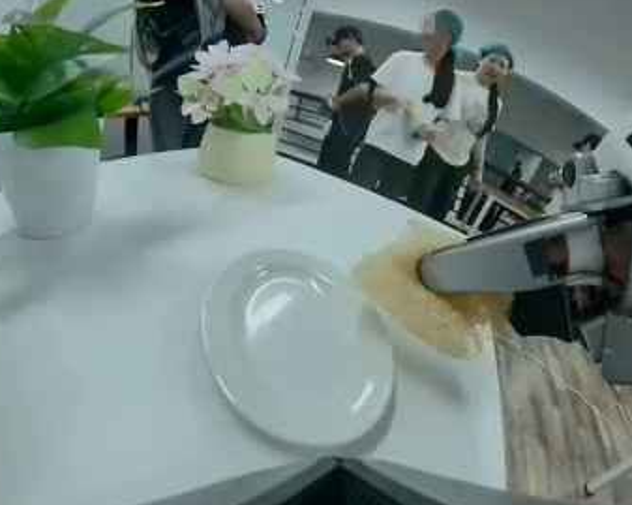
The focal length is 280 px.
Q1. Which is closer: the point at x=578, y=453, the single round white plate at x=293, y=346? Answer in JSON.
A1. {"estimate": "single round white plate at x=293, y=346"}

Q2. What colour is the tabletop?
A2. The tabletop is white.

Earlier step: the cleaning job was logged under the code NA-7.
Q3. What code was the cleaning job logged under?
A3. NA-7

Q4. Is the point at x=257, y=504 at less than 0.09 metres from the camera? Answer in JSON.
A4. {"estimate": true}

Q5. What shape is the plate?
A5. Round

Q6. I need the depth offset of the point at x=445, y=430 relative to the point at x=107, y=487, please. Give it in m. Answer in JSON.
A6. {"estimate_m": 0.063}

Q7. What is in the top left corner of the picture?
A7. It is a green leafy plant in a white pot.

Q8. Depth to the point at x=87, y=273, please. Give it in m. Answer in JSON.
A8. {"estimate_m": 0.184}

